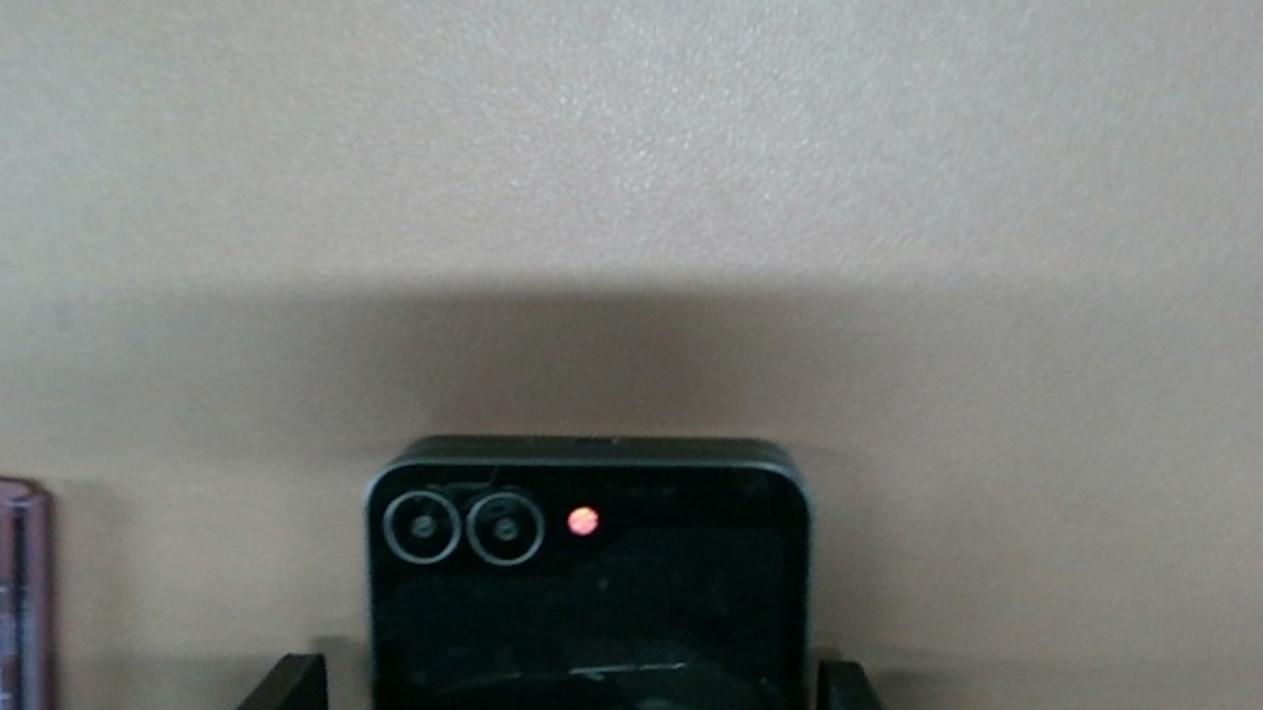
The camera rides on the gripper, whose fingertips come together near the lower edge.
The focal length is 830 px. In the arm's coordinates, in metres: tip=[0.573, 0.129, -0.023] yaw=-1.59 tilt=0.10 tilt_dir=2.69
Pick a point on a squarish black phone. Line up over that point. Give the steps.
Squarish black phone: at (588, 635)
Where the gripper would land: (574, 677)
Error right in the picture ≈ 0.006 m
Error up in the picture ≈ 0.023 m
Picture right, in the arm's axes = (cos(yaw), sin(yaw)) = (cos(-1.59), sin(-1.59)) = (-0.019, -1.000)
Picture up, in the arm's axes = (-sin(yaw), cos(yaw)) = (1.000, -0.019)
Move = error right × picture right + error up × picture up = 0.006 × (-0.019, -1.000) + 0.023 × (1.000, -0.019) = (0.023, -0.006) m
Goal = tip + move = (0.573, 0.129) + (0.023, -0.006) = (0.596, 0.123) m
Length of the move = √(0.023² + (-0.006)²) = 0.024 m
Lined up before the move (within 0.02 m)? 0.024 ≥ 0.02, so no
